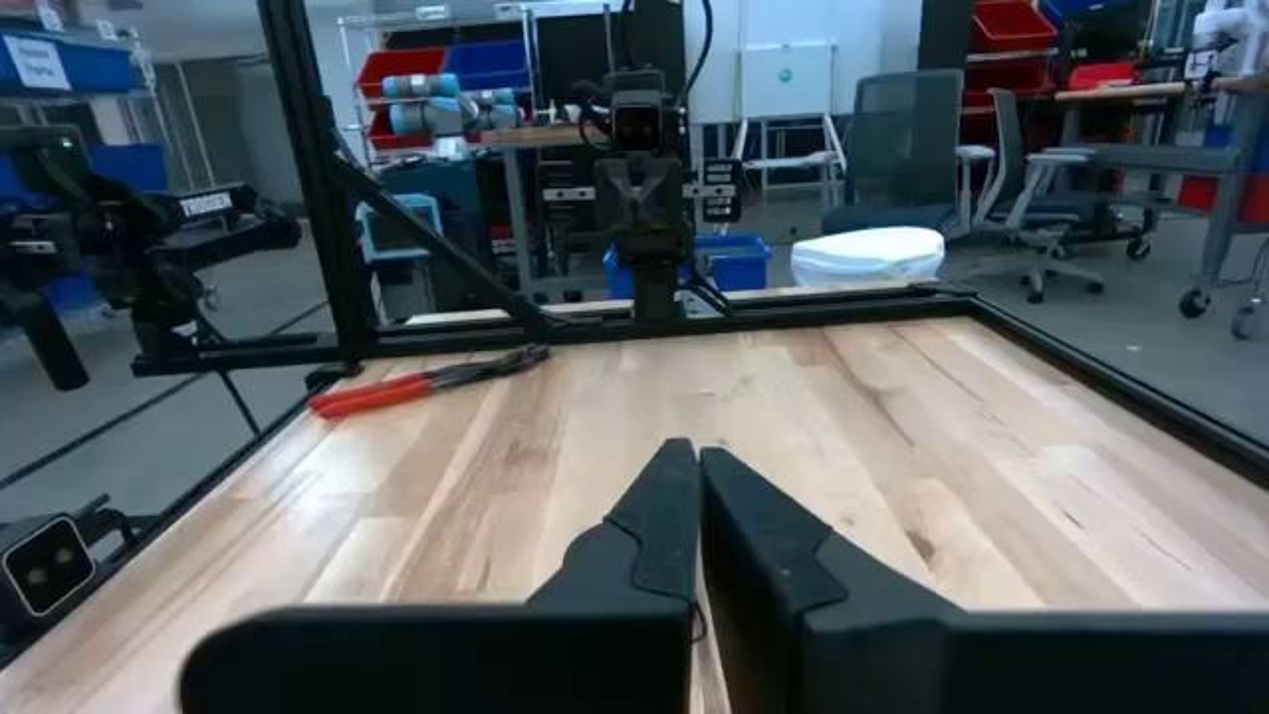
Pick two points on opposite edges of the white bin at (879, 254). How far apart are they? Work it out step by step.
Actual size: about 41.6 cm
Edge pixels: (791, 261), (941, 252)
Size in the image = sqrt((941 - 791)^2 + (261 - 252)^2) = 150 px
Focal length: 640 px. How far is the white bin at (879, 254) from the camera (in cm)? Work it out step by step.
Depth = focal length * actual size / size in the image = 640 * 41.6 / 150 = 177.5 cm
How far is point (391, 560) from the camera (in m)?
0.40
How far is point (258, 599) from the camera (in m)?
0.37
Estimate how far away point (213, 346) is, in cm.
80.1
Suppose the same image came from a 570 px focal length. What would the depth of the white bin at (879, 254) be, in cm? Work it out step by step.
Depth = focal length * actual size / size in the image = 570 * 41.6 / 150 = 158.1 cm
